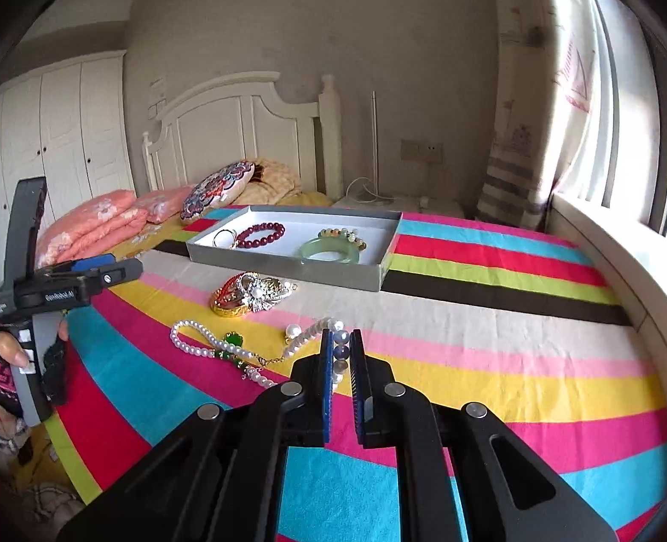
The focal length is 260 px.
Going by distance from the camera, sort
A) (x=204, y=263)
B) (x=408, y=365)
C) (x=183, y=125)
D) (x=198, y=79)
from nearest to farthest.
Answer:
(x=408, y=365) < (x=204, y=263) < (x=198, y=79) < (x=183, y=125)

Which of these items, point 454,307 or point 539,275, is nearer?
point 454,307

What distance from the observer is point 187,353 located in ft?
0.687

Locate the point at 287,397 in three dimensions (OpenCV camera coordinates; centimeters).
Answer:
(-1.3, 3.6, 6.8)

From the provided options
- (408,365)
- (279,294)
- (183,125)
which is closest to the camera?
(408,365)

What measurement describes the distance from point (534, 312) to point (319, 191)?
3.632ft

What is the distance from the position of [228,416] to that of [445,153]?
1141 mm

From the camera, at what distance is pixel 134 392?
16.6cm

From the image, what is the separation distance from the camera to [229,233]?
43.7cm

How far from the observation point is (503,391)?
0.501 ft

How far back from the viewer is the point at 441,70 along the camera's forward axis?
76.3cm

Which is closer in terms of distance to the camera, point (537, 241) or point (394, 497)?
point (394, 497)

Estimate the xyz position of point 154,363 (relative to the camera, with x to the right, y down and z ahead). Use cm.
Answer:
(-17.1, 8.7, 19.7)

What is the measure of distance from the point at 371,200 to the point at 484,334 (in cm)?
88.5

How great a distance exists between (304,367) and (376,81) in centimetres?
116.7

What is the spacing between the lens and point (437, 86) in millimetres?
808

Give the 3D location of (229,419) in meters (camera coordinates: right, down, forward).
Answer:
(-0.030, 0.043, 0.063)

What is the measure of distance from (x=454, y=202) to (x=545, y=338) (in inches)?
37.52

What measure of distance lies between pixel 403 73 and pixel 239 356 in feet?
3.743

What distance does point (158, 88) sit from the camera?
1228 mm

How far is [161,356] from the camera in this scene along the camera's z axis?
205 millimetres

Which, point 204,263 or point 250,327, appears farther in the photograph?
point 204,263

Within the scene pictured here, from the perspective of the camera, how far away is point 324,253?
0.350m
